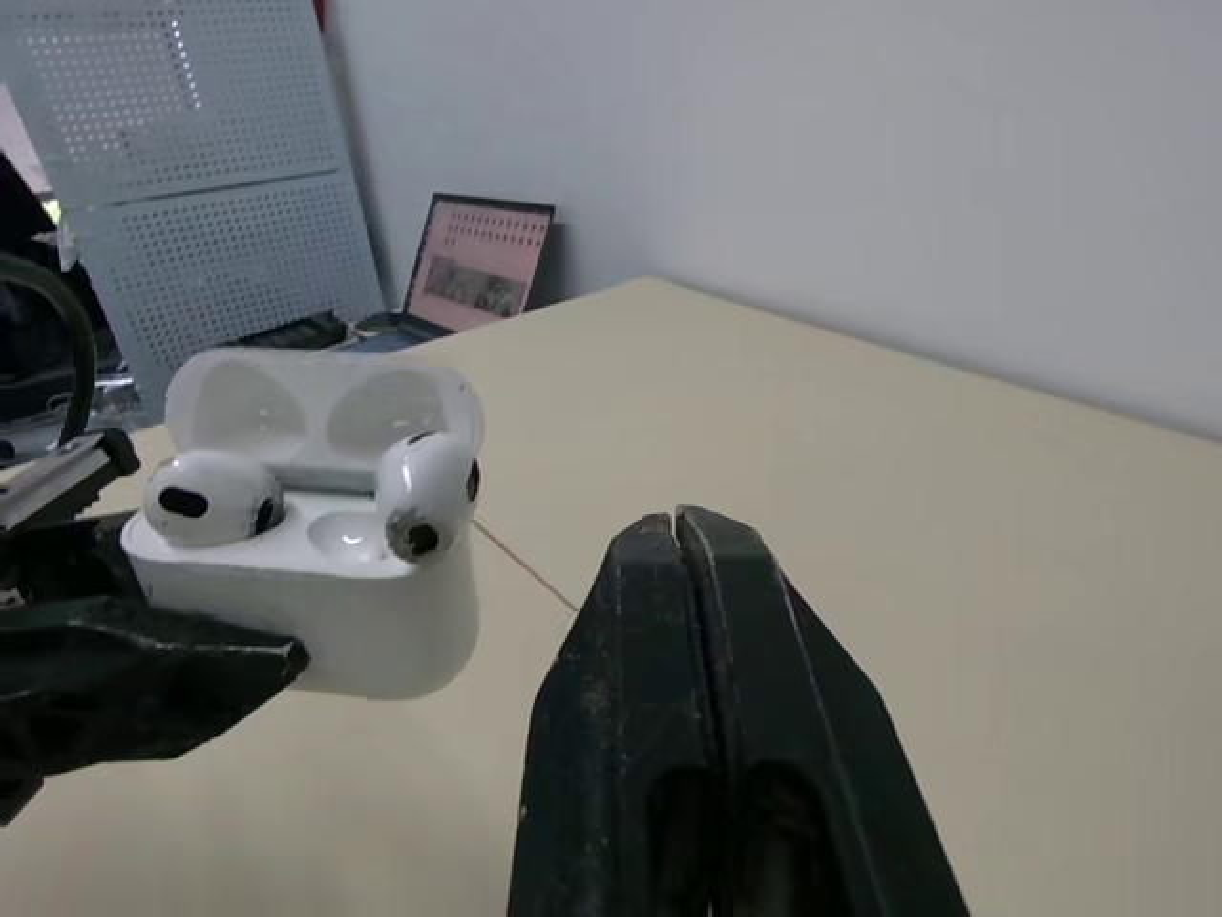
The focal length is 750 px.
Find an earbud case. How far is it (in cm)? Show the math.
Position in the image: (388, 625)
Opposite edges: (296, 636), (317, 354)
Apparent size = sqrt((317 - 296)^2 + (636 - 354)^2) = 283 px
Real size: about 5.0 cm
Distance from the camera = focal length * real size / apparent size = 750 * 5.0 / 283 = 13.3 cm
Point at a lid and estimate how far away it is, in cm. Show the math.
Position in the image: (312, 415)
Opposite edges: (167, 412), (482, 430)
Apparent size = sqrt((482 - 167)^2 + (430 - 412)^2) = 316 px
Real size: about 5.7 cm
Distance from the camera = focal length * real size / apparent size = 750 * 5.7 / 316 = 13.5 cm
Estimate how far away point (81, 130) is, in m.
1.017
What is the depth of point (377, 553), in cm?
12.5
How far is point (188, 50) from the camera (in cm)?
105.4
